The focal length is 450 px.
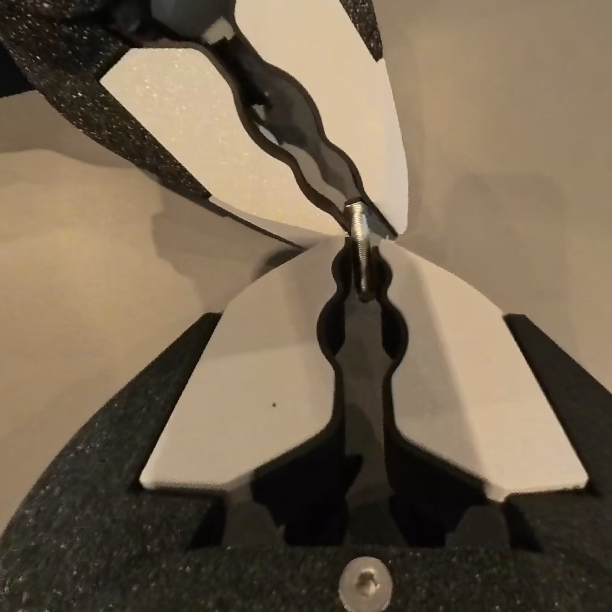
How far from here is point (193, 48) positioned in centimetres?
11.8

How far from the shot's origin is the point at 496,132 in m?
0.189

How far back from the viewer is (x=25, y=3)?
11.1cm

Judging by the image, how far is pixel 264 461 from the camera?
0.224ft

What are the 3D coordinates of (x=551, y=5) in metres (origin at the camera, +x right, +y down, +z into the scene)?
(0.135, -0.166, 0.221)

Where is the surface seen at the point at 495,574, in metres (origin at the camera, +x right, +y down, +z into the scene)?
(0.021, 0.030, 0.049)

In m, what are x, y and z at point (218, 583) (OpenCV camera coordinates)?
(-0.009, 0.030, 0.052)

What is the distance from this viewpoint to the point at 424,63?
20.3 cm

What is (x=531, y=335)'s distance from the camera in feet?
0.278

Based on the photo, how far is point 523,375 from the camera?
0.076 meters

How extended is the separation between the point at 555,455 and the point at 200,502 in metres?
0.051

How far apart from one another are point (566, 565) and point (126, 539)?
0.174ft

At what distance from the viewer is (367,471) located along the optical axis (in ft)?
0.464

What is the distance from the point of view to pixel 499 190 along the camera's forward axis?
0.587ft
